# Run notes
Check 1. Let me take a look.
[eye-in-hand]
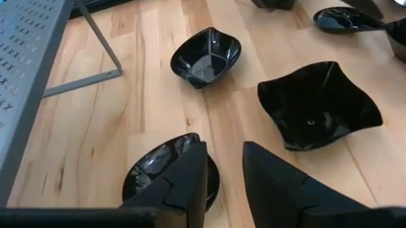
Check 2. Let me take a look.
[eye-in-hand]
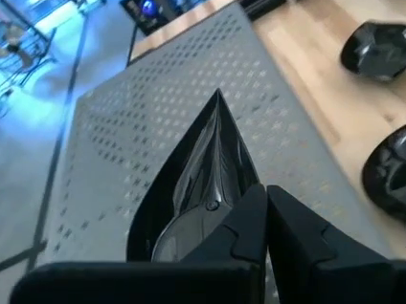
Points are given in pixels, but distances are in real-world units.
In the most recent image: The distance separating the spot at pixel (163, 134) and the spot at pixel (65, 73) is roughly 343.7 cm.
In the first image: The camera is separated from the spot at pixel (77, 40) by 47.6 cm.
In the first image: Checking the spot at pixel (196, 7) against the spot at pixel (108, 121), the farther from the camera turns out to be the spot at pixel (196, 7).
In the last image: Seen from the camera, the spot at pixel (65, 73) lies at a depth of 331.1 cm.
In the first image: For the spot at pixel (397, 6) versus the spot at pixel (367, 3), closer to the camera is the spot at pixel (367, 3).
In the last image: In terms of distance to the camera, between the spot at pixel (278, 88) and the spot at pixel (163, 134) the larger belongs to the spot at pixel (163, 134).
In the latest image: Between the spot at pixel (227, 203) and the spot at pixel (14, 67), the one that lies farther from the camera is the spot at pixel (14, 67).
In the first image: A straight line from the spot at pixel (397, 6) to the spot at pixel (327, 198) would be 39.5 cm long.
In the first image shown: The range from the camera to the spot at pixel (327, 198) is 6.2 cm.
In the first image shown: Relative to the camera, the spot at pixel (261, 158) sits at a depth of 8.9 cm.
